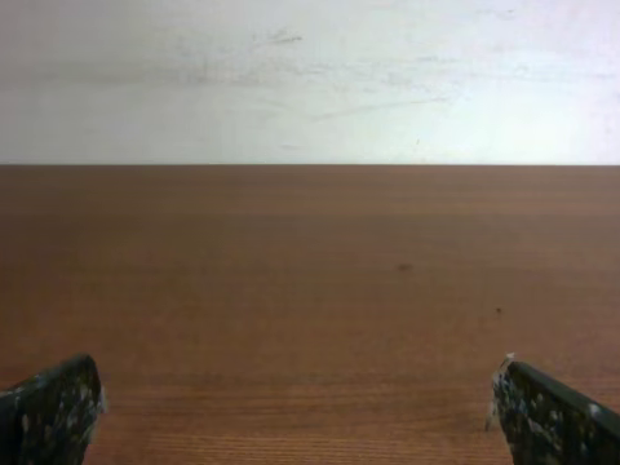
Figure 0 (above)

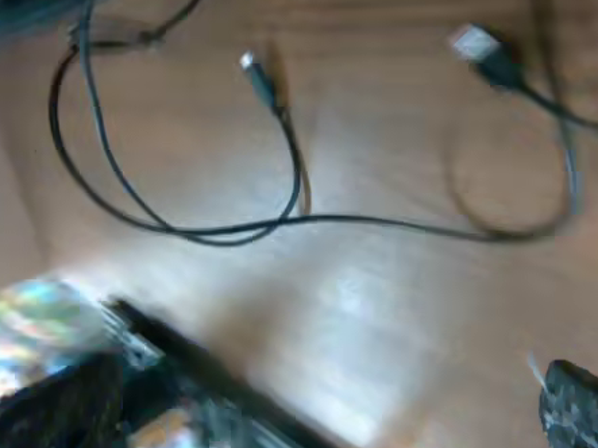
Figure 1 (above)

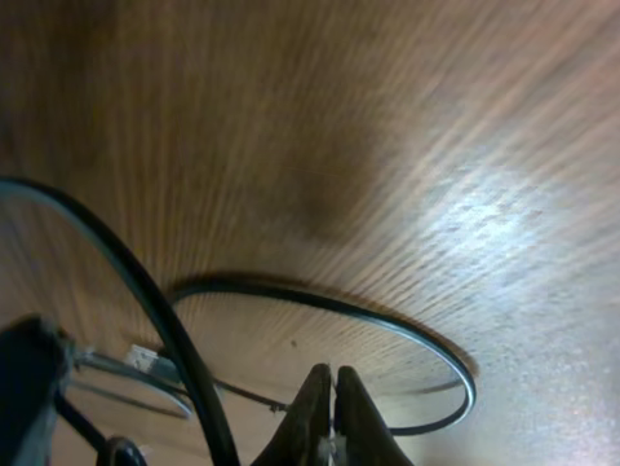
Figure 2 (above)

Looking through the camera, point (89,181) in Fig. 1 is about 58.6cm away.
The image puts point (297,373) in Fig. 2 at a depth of 18.4cm.
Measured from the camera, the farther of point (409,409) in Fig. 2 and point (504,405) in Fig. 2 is point (409,409) in Fig. 2.
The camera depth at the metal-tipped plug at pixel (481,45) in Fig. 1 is 17.5cm.
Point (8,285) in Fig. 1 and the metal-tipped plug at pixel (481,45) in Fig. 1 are 99.9cm apart.
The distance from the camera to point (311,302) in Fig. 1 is 32.2cm.
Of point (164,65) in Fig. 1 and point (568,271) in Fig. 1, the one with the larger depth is point (164,65) in Fig. 1.
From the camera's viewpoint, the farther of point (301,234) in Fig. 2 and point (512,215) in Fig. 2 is point (301,234) in Fig. 2.
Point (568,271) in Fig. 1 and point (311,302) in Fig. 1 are 18.2cm apart.
